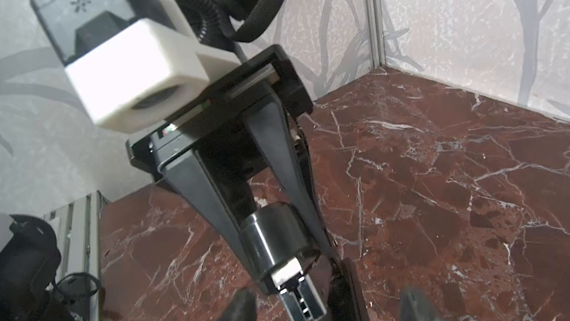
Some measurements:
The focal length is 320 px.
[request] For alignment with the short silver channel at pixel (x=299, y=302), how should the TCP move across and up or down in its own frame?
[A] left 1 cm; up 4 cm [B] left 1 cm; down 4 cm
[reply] B
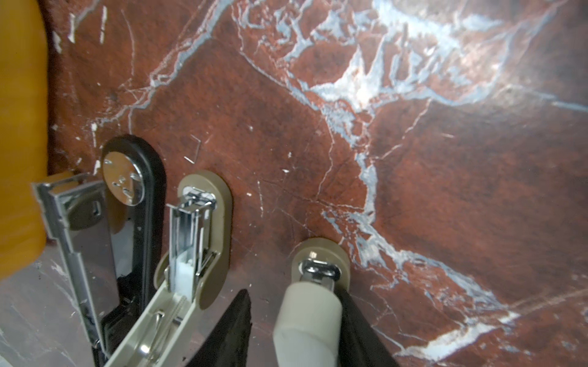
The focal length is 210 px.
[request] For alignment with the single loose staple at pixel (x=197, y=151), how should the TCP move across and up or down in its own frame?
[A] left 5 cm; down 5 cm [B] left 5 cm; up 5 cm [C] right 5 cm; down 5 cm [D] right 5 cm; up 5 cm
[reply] B
